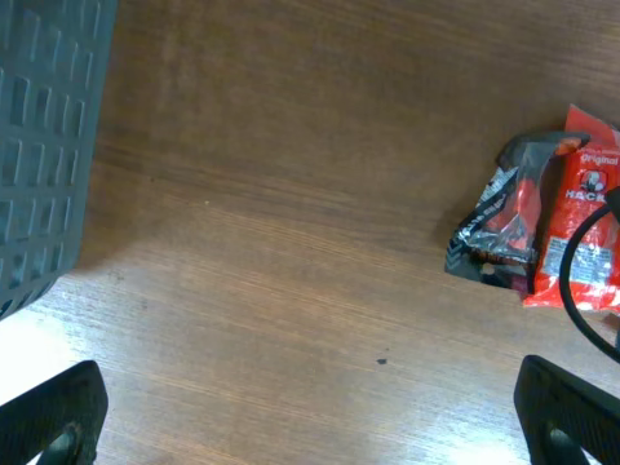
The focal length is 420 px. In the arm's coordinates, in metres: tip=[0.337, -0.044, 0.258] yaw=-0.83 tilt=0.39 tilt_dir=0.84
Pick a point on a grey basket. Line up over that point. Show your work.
Grey basket: at (4, 58)
Going straight down, the gripper lands at: (325, 253)
Error right in the picture ≈ -0.172 m
Error up in the picture ≈ 0.118 m
Picture right, in the arm's axes = (cos(yaw), sin(yaw)) = (cos(-0.83), sin(-0.83)) = (0.675, -0.738)
Picture up, in the arm's axes = (-sin(yaw), cos(yaw)) = (0.738, 0.675)
Move = error right * picture right + error up * picture up = -0.172 * (0.675, -0.738) + 0.118 * (0.738, 0.675) = (-0.029, 0.207) m
New position = tip + move = (0.337, -0.044) + (-0.029, 0.207) = (0.308, 0.163) m
Length of the move = sqrt((-0.029)^2 + 0.207^2) = 0.209 m
Lined up already (within 0.02 m)? 0.209 >= 0.02, so no
